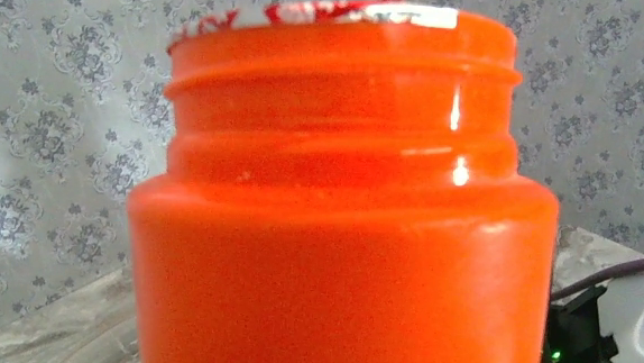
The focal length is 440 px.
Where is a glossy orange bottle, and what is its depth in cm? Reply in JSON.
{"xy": [343, 241], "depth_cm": 4.5}
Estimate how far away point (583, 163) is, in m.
0.637
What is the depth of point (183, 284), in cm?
5.1
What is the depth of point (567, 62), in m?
0.596
